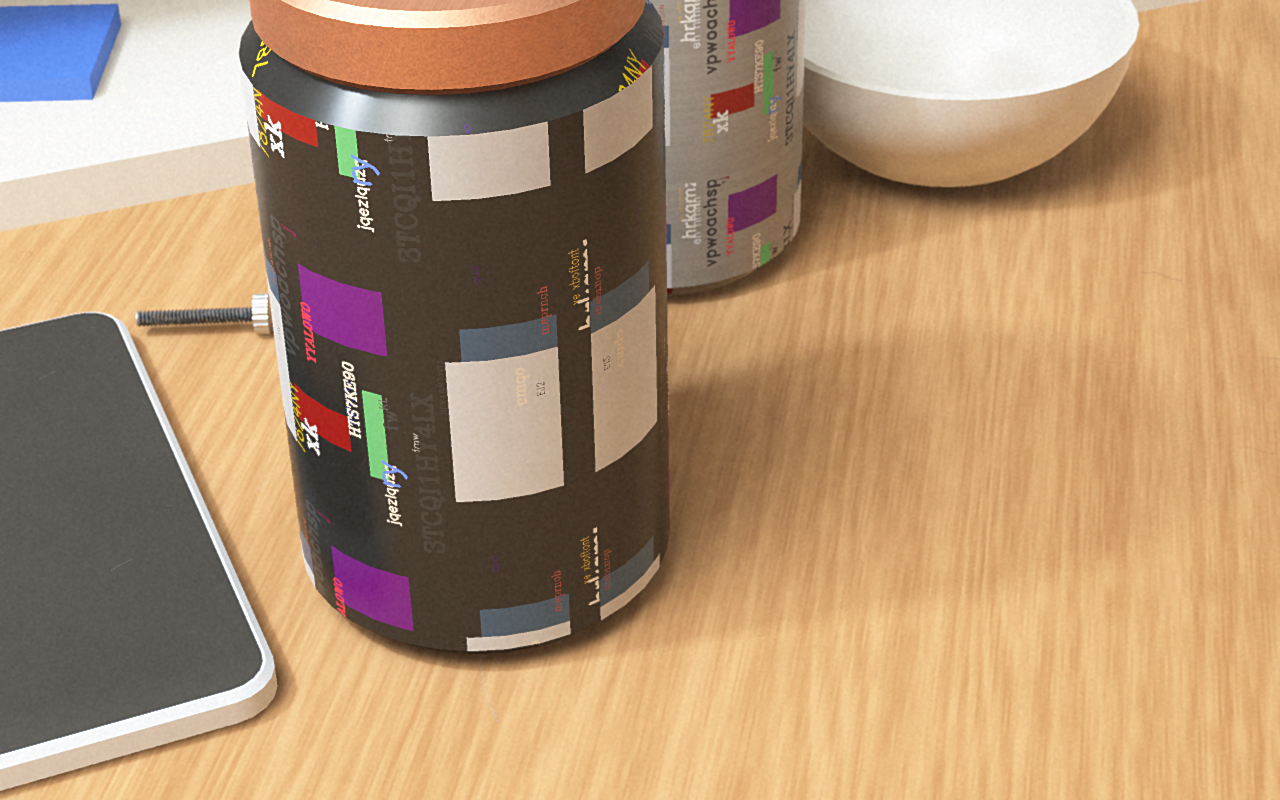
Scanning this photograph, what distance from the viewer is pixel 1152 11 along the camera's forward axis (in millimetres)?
682

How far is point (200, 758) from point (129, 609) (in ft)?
0.13

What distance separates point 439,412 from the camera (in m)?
0.41

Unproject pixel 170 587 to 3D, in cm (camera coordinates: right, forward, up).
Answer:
(-9.3, 45.6, -3.7)

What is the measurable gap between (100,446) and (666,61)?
5.90 inches

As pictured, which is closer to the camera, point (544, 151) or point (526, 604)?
point (544, 151)

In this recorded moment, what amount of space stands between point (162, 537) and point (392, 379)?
3.41 inches

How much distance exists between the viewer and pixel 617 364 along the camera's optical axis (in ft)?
1.38

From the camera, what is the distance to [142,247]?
1.902ft

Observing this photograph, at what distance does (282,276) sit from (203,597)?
0.247 feet

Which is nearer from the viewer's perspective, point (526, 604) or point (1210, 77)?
point (526, 604)

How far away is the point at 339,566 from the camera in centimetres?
44.4

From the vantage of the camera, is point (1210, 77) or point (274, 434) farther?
point (1210, 77)

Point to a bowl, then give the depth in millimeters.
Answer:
(960, 64), 635 millimeters

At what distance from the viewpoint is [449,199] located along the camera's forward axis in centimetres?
38.5

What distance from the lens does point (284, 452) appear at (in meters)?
0.51

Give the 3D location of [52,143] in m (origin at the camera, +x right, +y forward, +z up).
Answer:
(-0.152, 0.597, 0.066)

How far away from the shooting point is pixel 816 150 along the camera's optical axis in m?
0.61
